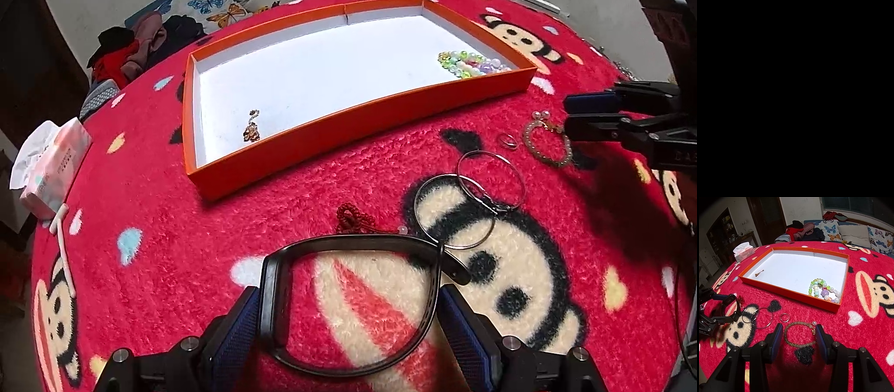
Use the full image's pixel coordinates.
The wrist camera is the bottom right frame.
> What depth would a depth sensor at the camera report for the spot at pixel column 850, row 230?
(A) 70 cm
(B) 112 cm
B
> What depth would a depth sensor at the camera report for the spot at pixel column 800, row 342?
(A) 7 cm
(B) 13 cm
B
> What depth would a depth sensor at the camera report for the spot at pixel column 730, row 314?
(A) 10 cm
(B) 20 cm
B
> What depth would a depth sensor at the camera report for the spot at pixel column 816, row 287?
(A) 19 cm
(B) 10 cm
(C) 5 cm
A
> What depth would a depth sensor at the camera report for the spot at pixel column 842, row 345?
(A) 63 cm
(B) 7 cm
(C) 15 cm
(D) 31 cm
B
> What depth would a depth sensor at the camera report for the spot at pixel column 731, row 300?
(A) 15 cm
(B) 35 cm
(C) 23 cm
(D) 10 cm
C
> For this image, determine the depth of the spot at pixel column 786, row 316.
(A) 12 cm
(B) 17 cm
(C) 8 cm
B
